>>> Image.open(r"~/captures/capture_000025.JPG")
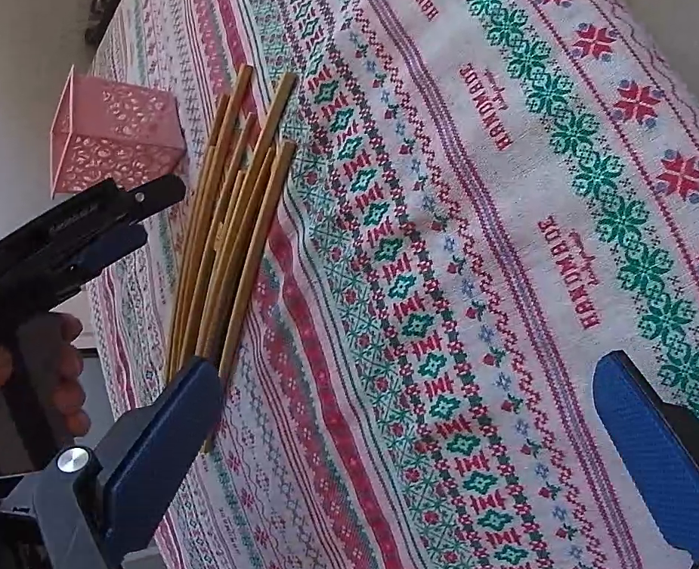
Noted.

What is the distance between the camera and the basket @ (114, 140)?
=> 30.8 cm
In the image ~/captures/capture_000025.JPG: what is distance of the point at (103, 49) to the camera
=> 54.8 cm
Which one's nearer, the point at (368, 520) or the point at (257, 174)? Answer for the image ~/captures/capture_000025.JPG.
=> the point at (368, 520)
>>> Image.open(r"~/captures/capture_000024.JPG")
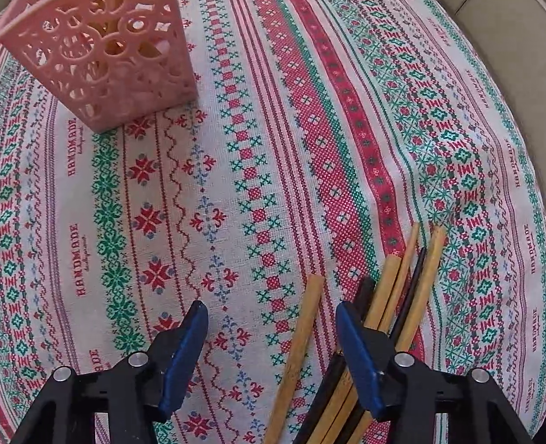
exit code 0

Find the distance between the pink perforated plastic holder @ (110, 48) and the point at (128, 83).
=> 2.7 cm
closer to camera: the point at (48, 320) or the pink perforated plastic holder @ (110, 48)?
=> the pink perforated plastic holder @ (110, 48)
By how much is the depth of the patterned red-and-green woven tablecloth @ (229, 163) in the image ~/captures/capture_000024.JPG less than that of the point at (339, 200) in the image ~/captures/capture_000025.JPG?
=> 7.9 cm
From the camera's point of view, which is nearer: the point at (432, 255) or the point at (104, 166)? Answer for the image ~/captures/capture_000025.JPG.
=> the point at (432, 255)
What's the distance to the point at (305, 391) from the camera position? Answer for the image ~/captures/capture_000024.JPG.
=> 12.4 cm
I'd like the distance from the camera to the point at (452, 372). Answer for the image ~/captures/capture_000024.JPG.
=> 13.0 cm
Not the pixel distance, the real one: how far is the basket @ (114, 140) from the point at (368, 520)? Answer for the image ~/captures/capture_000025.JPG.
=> 30.5 cm
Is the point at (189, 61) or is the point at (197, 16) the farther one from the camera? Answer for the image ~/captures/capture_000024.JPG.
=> the point at (197, 16)
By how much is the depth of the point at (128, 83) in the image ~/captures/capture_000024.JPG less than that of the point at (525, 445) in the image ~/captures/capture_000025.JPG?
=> 5.2 cm
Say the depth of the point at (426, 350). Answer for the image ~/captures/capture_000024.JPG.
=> 13.1 cm
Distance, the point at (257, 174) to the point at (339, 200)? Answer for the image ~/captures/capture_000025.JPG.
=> 7.4 cm
